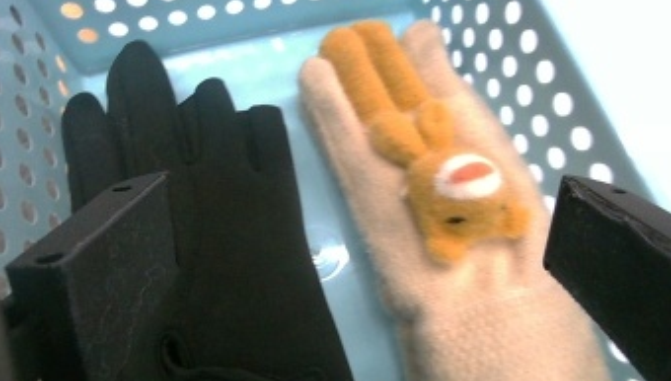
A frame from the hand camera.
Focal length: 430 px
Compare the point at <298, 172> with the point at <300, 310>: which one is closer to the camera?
the point at <300, 310>
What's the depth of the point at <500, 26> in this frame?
7.4 in
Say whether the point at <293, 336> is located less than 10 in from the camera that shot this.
yes
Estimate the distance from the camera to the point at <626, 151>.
5.6 in
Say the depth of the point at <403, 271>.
6.4 in
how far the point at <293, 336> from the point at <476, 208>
3.2 in
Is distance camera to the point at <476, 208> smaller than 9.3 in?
yes
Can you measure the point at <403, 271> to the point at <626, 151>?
3.4 in
